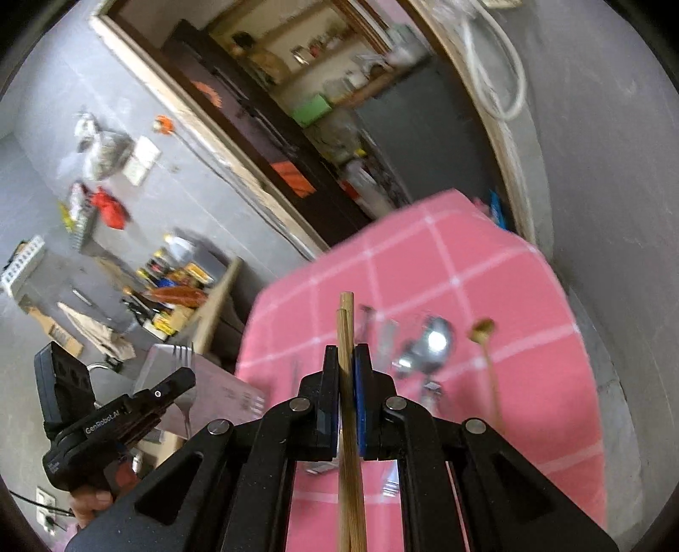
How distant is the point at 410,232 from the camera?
0.347m

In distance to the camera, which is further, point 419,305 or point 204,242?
point 204,242

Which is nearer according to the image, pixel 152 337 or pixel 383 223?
pixel 383 223

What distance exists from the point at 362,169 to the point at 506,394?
158.4cm

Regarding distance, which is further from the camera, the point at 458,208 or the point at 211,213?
the point at 211,213

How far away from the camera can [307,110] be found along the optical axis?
145.7 cm

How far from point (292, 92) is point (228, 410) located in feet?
6.657

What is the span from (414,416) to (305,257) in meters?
0.839

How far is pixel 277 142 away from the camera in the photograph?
1311 mm

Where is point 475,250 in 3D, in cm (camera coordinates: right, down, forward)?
(15.4, -4.1, 27.0)

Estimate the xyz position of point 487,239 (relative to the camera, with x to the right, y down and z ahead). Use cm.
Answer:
(16.9, -5.5, 26.5)

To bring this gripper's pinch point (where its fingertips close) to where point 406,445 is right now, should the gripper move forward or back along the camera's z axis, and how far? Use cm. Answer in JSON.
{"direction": "back", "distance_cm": 7.1}

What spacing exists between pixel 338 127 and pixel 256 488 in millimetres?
2047

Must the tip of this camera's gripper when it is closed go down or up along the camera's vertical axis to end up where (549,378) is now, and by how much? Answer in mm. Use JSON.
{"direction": "down", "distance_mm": 34}

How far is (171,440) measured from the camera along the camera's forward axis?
42.3cm

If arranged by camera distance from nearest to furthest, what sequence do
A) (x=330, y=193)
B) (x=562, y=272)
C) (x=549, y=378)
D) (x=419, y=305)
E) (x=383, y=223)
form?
(x=549, y=378)
(x=419, y=305)
(x=383, y=223)
(x=562, y=272)
(x=330, y=193)

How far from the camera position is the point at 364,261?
1.239 feet

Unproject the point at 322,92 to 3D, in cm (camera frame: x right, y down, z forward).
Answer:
(-13.2, -139.5, 149.4)

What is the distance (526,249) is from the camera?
227mm

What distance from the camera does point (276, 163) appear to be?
4.570 feet

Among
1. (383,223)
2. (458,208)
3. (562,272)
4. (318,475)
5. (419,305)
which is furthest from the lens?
(562,272)

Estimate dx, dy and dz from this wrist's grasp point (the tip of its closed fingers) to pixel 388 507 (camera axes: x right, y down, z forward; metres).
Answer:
(0.039, 0.152, 0.032)

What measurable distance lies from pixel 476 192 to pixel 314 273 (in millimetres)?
1022

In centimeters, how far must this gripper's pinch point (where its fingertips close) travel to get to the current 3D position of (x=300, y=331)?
27.2

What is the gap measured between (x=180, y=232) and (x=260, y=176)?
360mm

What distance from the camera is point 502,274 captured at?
0.231 metres

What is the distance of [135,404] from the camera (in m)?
0.128
